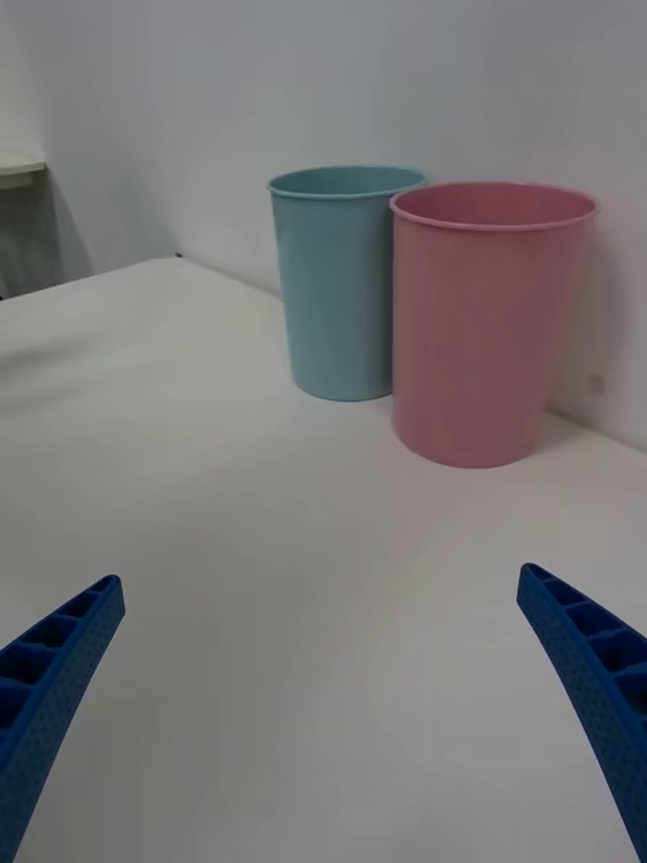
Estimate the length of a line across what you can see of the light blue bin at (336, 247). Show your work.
Real size ≈ 26.5 cm
Edges: (346, 166), (346, 399)
Size in pixels = 399 - 166 = 233 px
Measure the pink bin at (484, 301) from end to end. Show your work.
Real size ≈ 26.2 cm
Edges: (494, 182), (494, 465)
Size in pixels = 465 - 182 = 283 px
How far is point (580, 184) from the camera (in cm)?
45.8
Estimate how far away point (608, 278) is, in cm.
47.3
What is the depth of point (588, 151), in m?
0.442
